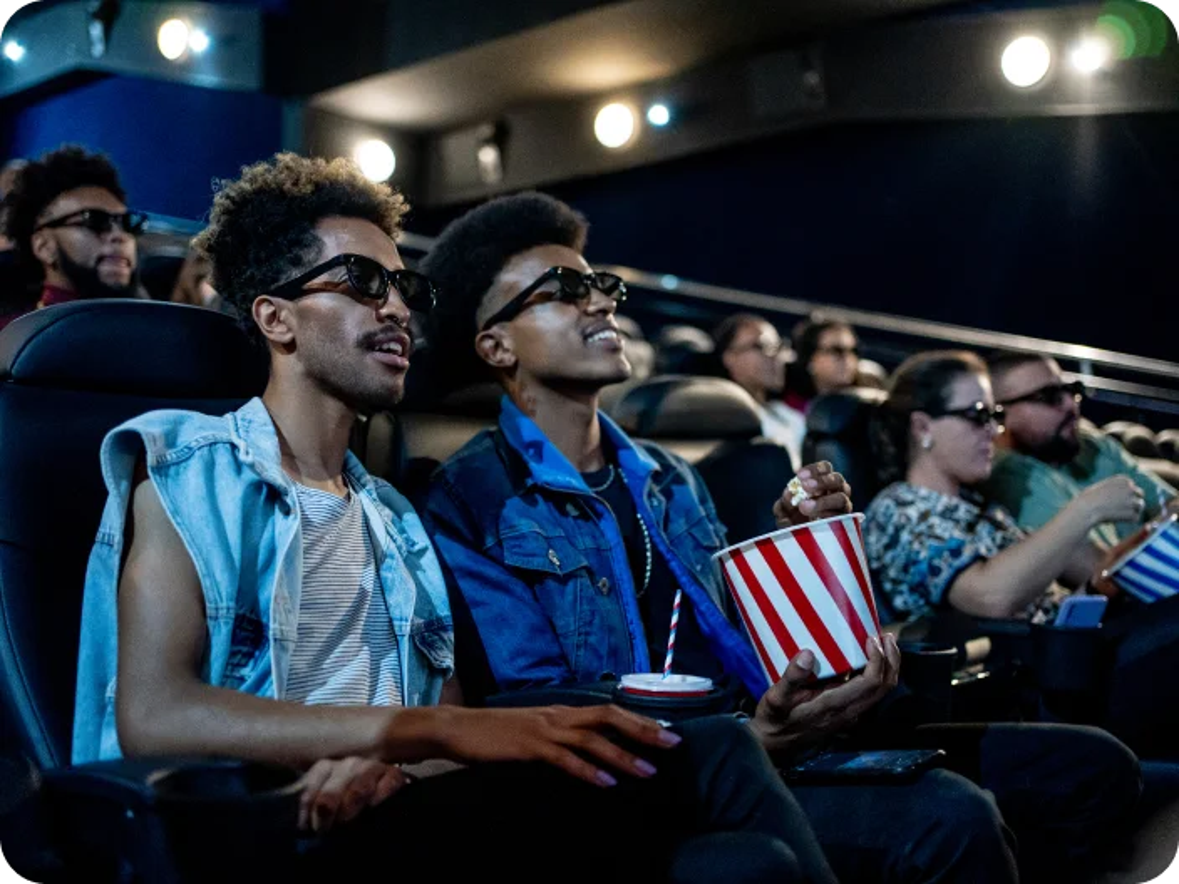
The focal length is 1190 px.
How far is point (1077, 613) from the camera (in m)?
2.211
